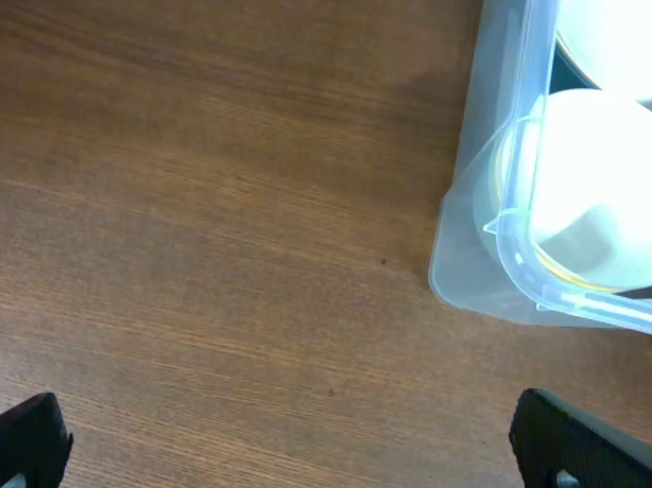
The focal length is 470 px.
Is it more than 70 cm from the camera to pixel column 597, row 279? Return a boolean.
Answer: False
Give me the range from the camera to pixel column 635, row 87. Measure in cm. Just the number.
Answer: 36.4
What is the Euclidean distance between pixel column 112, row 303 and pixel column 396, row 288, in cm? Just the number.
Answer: 18.2
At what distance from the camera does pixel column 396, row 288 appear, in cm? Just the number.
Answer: 31.3
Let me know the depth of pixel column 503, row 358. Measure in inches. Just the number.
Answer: 12.3
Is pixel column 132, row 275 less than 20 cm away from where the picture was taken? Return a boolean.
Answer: False
